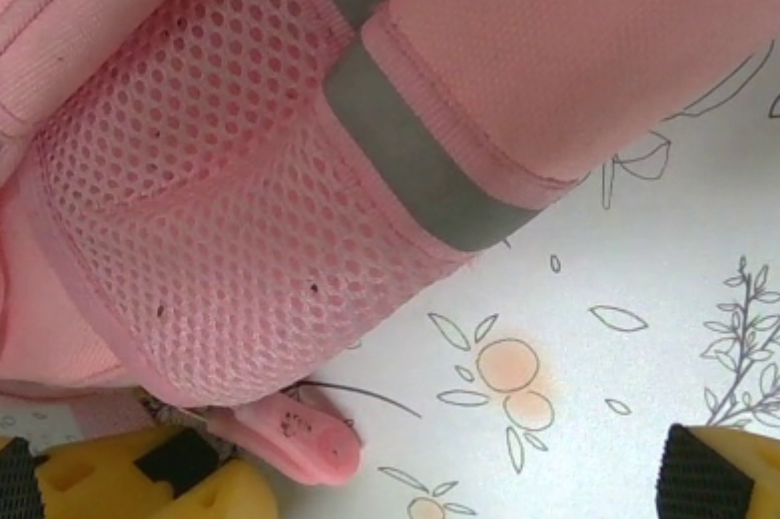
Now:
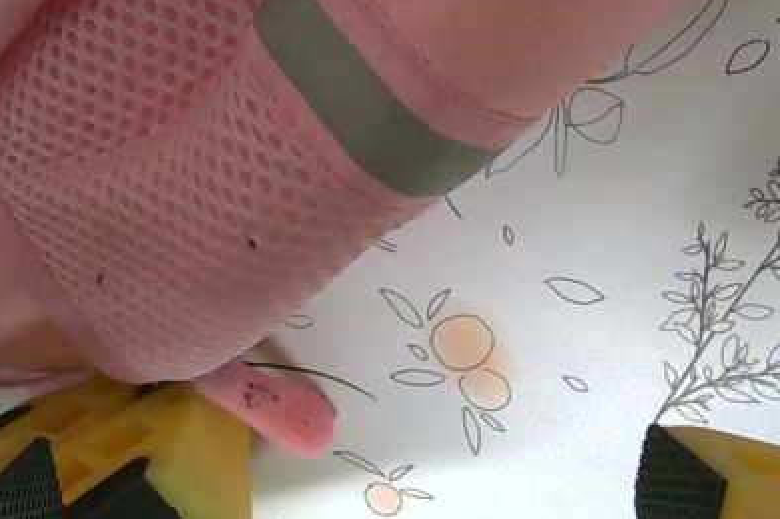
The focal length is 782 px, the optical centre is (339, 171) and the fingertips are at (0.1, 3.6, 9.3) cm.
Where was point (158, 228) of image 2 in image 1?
[221, 269]
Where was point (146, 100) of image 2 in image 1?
[208, 146]
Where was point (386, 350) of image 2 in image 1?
[433, 371]
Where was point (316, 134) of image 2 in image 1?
[380, 194]
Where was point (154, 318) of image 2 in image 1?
[211, 349]
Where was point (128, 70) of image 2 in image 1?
[192, 118]
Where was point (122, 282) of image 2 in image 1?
[182, 315]
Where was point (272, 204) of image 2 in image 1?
[334, 254]
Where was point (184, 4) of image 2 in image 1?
[248, 60]
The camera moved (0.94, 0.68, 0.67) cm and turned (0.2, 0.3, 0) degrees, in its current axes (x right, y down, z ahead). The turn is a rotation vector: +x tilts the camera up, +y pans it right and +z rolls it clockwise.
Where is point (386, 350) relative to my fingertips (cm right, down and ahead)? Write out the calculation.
Same point in image 1: (433, 371)
Lens distortion: small
Without the rotation = (433, 371) rotated by (-0.2, -0.3, 0) degrees = (429, 374)
Disparity in x = 429 − 386 = 43 px
Pixels from centre = 429 − 339 = 90 px
Depth = (focal length × move right − pixels from centre × move ahead) ÷ disparity = (782 × 0.94 − 90 × 0.67) ÷ 43 = (735.08 − 60.3) ÷ 43 = 674.78 ÷ 43 = 15.7 cm
Right of the camera = (x − centre x) × depth ÷ focal length = (386 − 339) × 15.7 ÷ 782 = 0.9 cm
Down from the camera = (y − centre y) × depth ÷ focal length = (350 − 171) × 15.7 ÷ 782 = 3.6 cm
From the fingertips = (right, down, depth) − fingertips = (0.9, 3.6, 15.7) − (0.1, 3.6, 9.3) = (0.8, 0.0, 6.4) cm
Between the fingers? no
